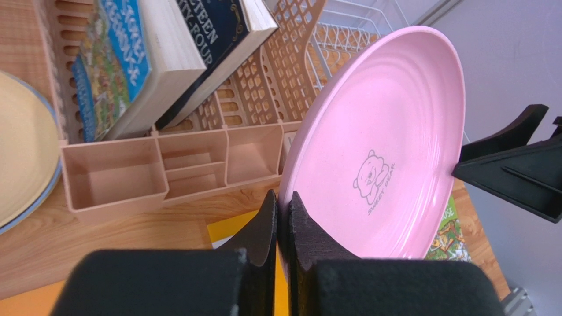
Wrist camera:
Is distance camera to point (21, 16) smaller than 20 cm? (Y/N)
Answer: N
Which of the pale yellow round plate at (19, 152) and point (318, 131) is at the front, depth-wise?
Answer: Point (318, 131) is closer.
Point (537, 190) and point (148, 159): which one is nearer to the camera?
Answer: Going with point (537, 190).
Say whether point (516, 212) is located less than 50 cm from the camera that shot this. (Y/N)
Answer: N
Estimate how far from the lens point (424, 43) is.
Answer: Maybe 16.6 cm.
Estimate the distance from the camera to point (82, 167).
Answer: Estimated at 32.3 cm.
